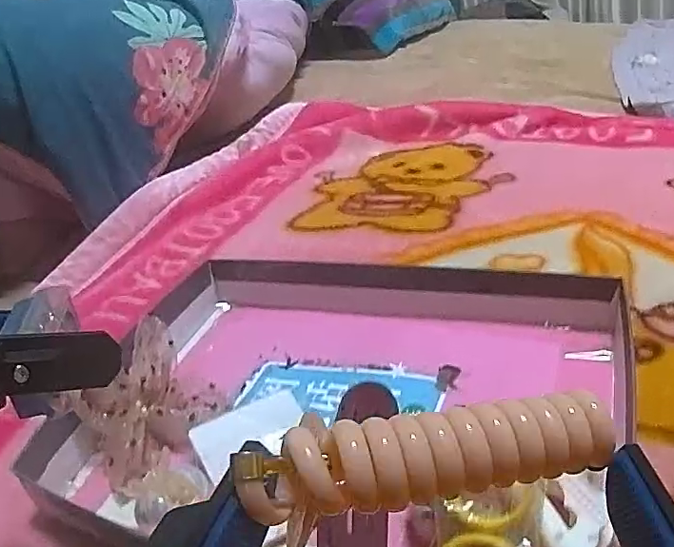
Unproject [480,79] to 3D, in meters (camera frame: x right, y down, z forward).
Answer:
(0.243, -0.347, 0.973)

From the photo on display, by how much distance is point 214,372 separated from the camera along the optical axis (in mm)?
383

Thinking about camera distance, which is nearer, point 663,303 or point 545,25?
point 663,303

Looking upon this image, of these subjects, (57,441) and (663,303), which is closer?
(57,441)

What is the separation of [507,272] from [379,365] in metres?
0.099

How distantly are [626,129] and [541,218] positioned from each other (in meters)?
0.238

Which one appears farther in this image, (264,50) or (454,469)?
(264,50)

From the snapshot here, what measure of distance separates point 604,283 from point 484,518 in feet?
0.612

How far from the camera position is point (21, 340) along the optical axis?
163mm

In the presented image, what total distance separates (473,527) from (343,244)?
32.5 cm

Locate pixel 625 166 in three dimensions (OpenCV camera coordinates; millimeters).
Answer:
(295, -116, 546)

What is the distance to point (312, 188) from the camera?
62.1 centimetres

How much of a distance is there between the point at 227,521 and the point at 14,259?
0.677m

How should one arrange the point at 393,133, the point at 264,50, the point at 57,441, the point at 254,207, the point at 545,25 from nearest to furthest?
the point at 57,441 < the point at 254,207 < the point at 393,133 < the point at 264,50 < the point at 545,25

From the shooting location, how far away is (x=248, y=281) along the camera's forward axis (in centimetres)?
43.8

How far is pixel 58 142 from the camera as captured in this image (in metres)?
0.548

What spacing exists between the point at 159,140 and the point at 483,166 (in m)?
0.364

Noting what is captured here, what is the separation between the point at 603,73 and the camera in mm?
925

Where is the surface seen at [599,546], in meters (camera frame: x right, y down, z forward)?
(0.097, 0.105, 0.189)

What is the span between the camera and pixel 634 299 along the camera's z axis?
36.4cm

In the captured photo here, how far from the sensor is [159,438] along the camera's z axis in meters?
0.307

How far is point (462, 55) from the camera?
45.69 inches

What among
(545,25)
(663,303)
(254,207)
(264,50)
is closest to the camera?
(663,303)
